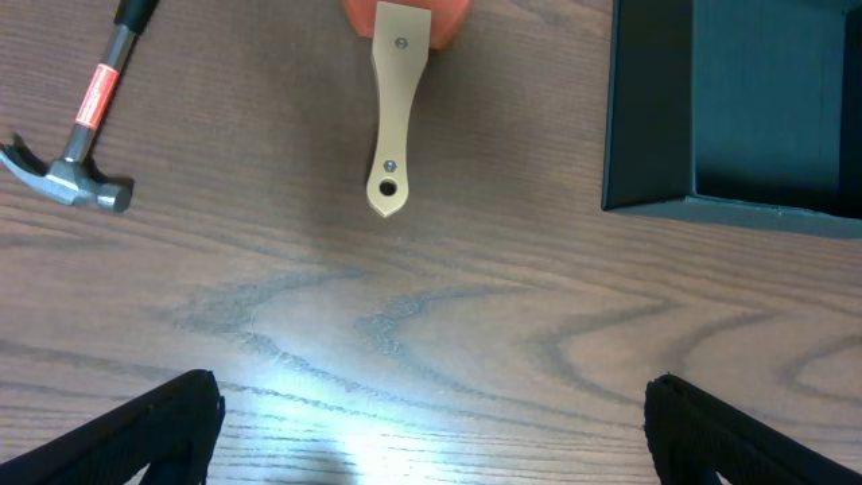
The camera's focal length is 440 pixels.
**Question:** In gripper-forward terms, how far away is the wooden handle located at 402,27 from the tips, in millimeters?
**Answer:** Roughly 224 mm

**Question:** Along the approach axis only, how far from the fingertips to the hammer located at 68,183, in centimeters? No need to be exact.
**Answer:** Roughly 15 cm

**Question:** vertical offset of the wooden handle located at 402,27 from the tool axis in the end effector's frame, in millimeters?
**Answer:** Up by 73 mm

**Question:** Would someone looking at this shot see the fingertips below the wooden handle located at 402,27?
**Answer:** Yes

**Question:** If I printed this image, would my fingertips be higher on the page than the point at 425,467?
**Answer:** Yes

